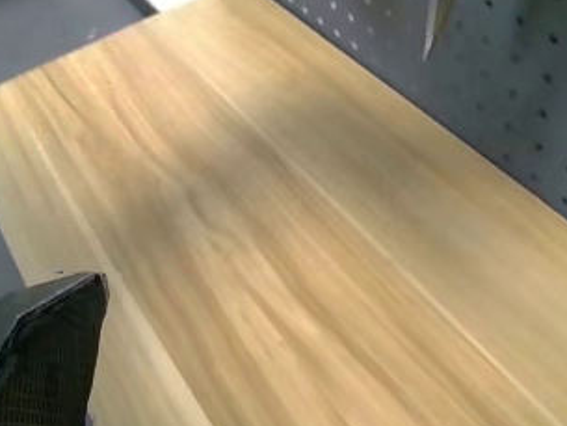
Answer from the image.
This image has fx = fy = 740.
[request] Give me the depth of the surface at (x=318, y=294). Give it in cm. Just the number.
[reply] 40.9
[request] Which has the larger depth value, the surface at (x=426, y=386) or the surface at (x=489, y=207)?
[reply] surface at (x=489, y=207)
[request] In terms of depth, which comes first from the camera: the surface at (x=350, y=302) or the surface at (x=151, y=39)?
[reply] surface at (x=350, y=302)
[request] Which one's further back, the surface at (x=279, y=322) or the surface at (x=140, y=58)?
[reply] surface at (x=140, y=58)
